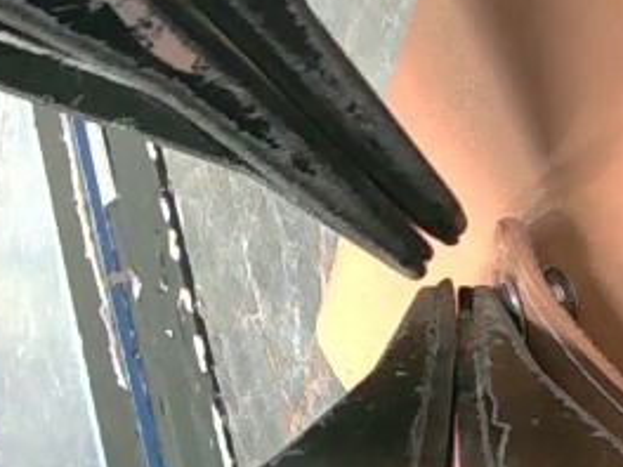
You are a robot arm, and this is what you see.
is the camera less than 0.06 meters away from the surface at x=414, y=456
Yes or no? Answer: no
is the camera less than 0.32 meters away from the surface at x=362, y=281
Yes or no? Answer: yes
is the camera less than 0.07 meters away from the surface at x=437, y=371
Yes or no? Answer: no
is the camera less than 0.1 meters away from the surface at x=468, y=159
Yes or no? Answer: no
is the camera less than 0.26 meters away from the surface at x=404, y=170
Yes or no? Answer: yes
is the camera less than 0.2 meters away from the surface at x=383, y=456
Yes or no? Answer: yes
